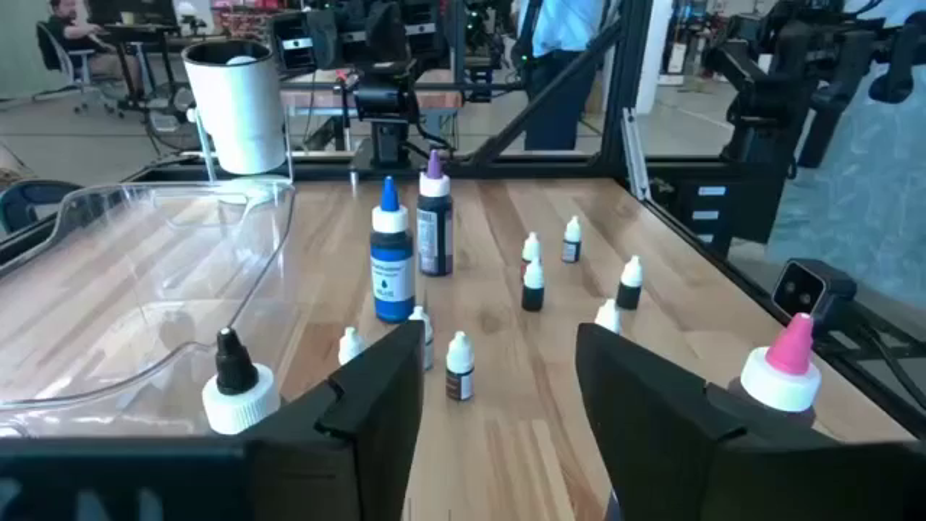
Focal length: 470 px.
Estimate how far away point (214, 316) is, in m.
0.399
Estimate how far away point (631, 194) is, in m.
0.705
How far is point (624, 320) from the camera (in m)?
0.395
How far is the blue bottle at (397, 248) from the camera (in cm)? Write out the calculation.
Physical size ≈ 3.3 cm
Edges: (371, 250), (413, 248)
Size in the image = √((413 − 371)² + (250 − 248)²) = 42 px
Depth = focal length × physical size / size in the image = 470 × 3.3 / 42 = 36.9 cm
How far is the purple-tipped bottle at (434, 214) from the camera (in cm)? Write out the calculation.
Physical size ≈ 11.9 cm
Edges: (434, 151), (434, 275)
Size in the image = 275 − 151 = 124 px
Depth = focal length × physical size / size in the image = 470 × 11.9 / 124 = 45.1 cm
